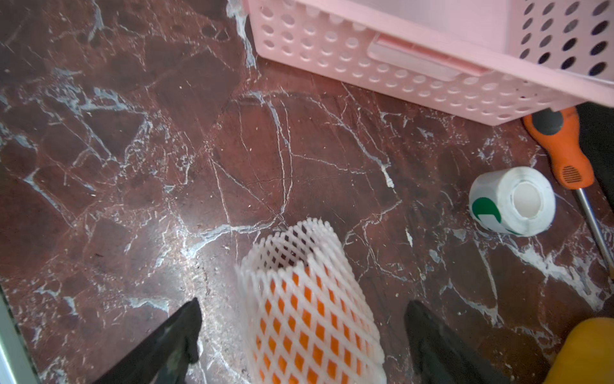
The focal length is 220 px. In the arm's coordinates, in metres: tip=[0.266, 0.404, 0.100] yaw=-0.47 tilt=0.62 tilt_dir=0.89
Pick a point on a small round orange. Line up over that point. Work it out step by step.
Small round orange: at (301, 339)
Going straight down, the gripper lands at: (299, 301)
Error right in the picture ~ 0.001 m
Error up in the picture ~ -0.015 m
Picture right, in the arm's axes = (cos(yaw), sin(yaw)) = (cos(-0.47), sin(-0.47)) = (0.892, -0.453)
Picture up, in the arm's axes = (-sin(yaw), cos(yaw)) = (0.453, 0.892)
Move = error right * picture right + error up * picture up = 0.001 * (0.892, -0.453) + (-0.015) * (0.453, 0.892) = (-0.006, -0.014) m
New position = tip + move = (0.266, 0.404) + (-0.006, -0.014) = (0.260, 0.390) m
Distance to move = sqrt((-0.006)**2 + (-0.014)**2) = 0.015 m
Lined up to begin with (within 0.02 m)? 0.015 < 0.02, so yes
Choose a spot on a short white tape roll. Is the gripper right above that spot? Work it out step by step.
Short white tape roll: at (513, 203)
Going straight down, the gripper lands at: (299, 301)
Error right in the picture ~ 0.183 m
Error up in the picture ~ 0.053 m
Picture right, in the arm's axes = (cos(yaw), sin(yaw)) = (cos(-0.47), sin(-0.47)) = (0.892, -0.453)
Picture up, in the arm's axes = (-sin(yaw), cos(yaw)) = (0.453, 0.892)
Move = error right * picture right + error up * picture up = 0.183 * (0.892, -0.453) + 0.053 * (0.453, 0.892) = (0.187, -0.036) m
New position = tip + move = (0.266, 0.404) + (0.187, -0.036) = (0.453, 0.368) m
Distance to move = sqrt(0.187**2 + (-0.036)**2) = 0.190 m
Lined up (within 0.02 m)? 0.190 >= 0.02, so no
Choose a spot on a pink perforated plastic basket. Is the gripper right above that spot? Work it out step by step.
Pink perforated plastic basket: at (398, 83)
Going straight down, the gripper lands at: (299, 301)
Error right in the picture ~ 0.085 m
Error up in the picture ~ 0.142 m
Picture right, in the arm's axes = (cos(yaw), sin(yaw)) = (cos(-0.47), sin(-0.47)) = (0.892, -0.453)
Picture up, in the arm's axes = (-sin(yaw), cos(yaw)) = (0.453, 0.892)
Move = error right * picture right + error up * picture up = 0.085 * (0.892, -0.453) + 0.142 * (0.453, 0.892) = (0.140, 0.088) m
New position = tip + move = (0.266, 0.404) + (0.140, 0.088) = (0.406, 0.492) m
Distance to move = sqrt(0.140**2 + 0.088**2) = 0.165 m
Lined up (within 0.02 m)? 0.165 >= 0.02, so no
